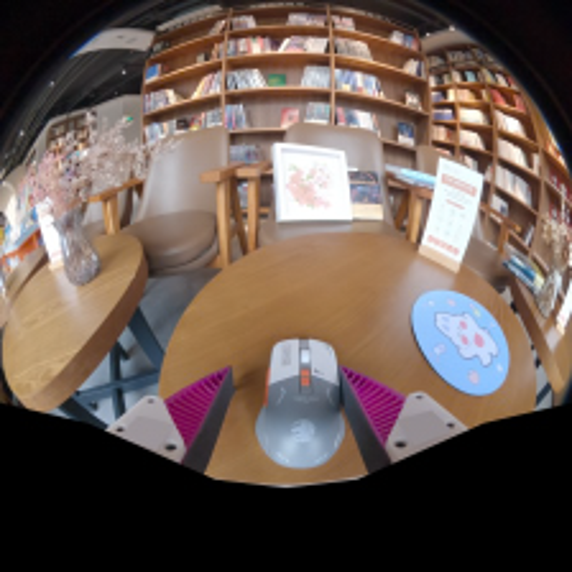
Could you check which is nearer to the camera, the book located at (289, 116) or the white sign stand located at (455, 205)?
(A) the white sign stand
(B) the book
A
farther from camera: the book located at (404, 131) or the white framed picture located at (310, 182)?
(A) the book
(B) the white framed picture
A
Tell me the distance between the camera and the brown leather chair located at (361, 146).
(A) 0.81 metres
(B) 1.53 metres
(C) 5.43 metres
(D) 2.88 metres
A
